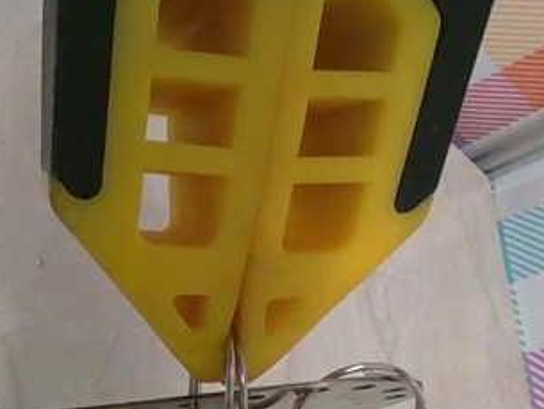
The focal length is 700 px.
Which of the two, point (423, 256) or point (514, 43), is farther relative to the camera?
point (514, 43)

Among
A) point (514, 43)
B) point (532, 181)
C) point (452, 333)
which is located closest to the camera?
point (452, 333)

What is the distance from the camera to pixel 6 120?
34.3cm

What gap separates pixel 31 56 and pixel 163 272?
0.319m

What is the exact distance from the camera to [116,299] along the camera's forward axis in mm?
353

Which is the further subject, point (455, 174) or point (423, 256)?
point (455, 174)

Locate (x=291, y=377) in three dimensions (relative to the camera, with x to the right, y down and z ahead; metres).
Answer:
(0.012, 0.106, 0.432)

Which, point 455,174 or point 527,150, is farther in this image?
point 527,150

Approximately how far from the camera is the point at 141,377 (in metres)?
0.344

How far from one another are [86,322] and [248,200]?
266mm

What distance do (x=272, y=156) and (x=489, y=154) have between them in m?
0.854

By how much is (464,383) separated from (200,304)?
0.555 meters

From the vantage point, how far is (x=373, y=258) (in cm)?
9.8

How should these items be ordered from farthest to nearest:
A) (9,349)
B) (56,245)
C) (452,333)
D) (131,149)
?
1. (452,333)
2. (56,245)
3. (9,349)
4. (131,149)

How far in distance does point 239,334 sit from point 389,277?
19.35 inches

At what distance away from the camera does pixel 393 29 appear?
0.284 feet

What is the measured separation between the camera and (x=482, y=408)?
0.608 m

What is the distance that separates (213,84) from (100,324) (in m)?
0.278

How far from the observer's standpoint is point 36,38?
1.251 feet

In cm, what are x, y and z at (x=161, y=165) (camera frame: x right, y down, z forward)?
(-1.3, -0.5, 8.3)

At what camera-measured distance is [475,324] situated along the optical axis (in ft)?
2.189

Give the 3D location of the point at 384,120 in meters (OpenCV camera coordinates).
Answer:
(0.014, -0.011, 0.090)

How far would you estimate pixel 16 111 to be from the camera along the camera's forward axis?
13.82 inches
